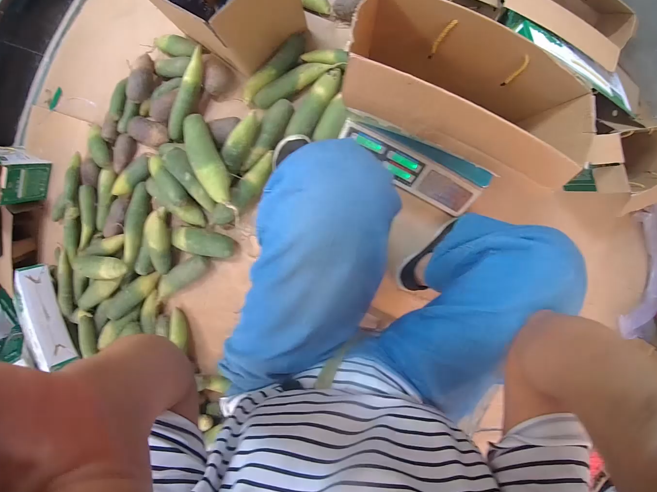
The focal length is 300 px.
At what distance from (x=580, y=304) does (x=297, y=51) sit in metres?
0.740

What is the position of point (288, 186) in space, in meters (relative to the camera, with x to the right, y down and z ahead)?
(-0.032, -0.047, 0.232)

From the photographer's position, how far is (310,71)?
2.021 feet

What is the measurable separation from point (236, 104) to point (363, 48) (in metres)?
0.369

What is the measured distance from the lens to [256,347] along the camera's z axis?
12.84 inches

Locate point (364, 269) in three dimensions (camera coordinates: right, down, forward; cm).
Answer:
(3.1, 2.0, 25.4)

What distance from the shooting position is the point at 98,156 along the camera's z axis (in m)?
0.657

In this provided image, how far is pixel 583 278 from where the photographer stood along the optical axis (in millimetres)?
229

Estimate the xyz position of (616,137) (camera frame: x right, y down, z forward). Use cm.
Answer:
(58.7, -23.4, 36.5)

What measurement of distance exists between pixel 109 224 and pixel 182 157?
33.6 centimetres

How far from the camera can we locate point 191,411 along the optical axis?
224mm

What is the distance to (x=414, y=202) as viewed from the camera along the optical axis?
2.243ft

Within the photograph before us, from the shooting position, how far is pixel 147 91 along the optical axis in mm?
625

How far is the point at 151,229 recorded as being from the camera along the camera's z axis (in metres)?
0.651

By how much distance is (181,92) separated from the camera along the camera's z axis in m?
0.590
